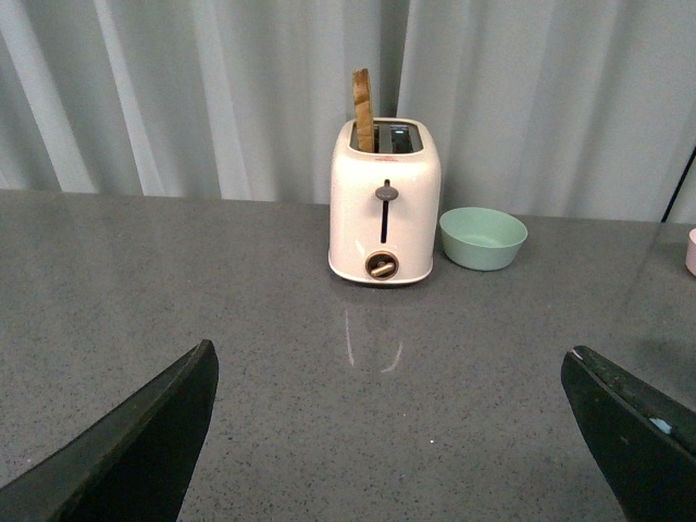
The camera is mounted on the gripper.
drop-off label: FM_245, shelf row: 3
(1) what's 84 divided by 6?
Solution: 84 divided by 6 is 14.
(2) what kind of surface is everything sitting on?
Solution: dark grey speckled countertop
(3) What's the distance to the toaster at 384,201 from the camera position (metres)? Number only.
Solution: 0.472
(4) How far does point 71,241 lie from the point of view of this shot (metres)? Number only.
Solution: 0.654
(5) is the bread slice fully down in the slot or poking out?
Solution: poking out the top
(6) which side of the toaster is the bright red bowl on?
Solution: The bowl is mint green, not red, and it sits to the right of the toaster.
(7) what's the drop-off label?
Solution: The drop-off label is FM_245.
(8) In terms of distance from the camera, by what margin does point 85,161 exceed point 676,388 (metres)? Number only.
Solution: 0.349
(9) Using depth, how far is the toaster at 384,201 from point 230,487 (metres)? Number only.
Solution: 0.307
